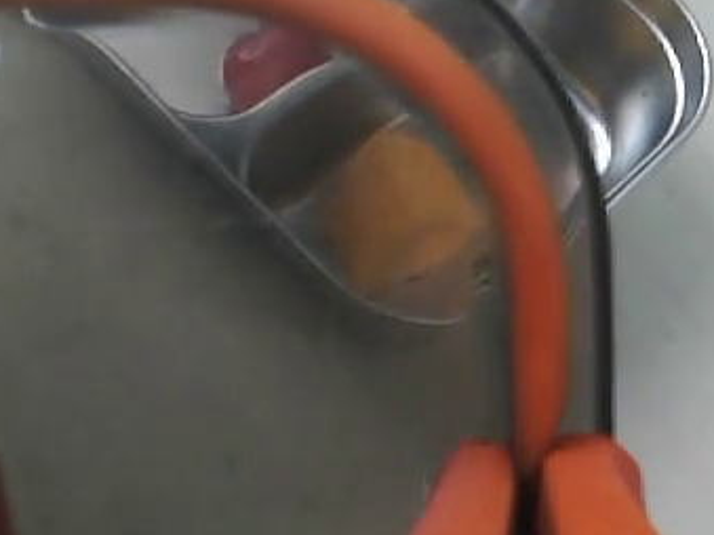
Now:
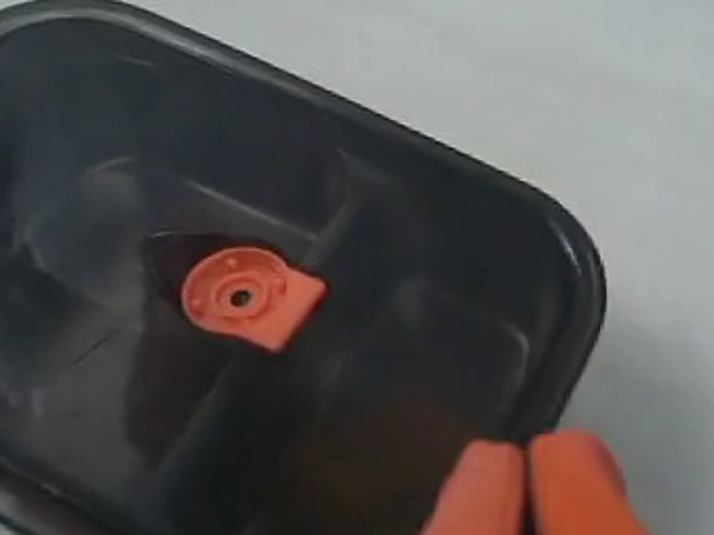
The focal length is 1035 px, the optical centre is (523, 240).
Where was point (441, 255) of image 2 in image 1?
[561, 22]
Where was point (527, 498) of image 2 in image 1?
on the gripper
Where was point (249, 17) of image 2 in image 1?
out of view
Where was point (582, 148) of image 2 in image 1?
out of view
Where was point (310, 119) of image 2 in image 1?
out of view
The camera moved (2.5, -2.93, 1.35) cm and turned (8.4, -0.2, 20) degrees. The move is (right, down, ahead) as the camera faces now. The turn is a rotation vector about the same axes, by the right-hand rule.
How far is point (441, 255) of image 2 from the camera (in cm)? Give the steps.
Same point in image 1: (561, 22)
Lens distortion: small
Corrected for the turn = (561, 22) rotated by (-8.4, 0.2, -20) degrees = (514, 173)
Parallax in y = 173 - 255 = -82 px
Pixels from centre = 173 - 240 = -67 px
Depth = (focal length * move down - pixels from centre * move ahead) / parallax = (1035 * (-2.93) - (-67) * 1.35) / (-82) = (-3032.55 - (-90.45)) / (-82) = -2942.1 / (-82) = 35.9 cm
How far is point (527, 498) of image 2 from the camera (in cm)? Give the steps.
Same point in image 1: it moves with the camera, so can't triangulate
Estimated depth: about 10.0 cm
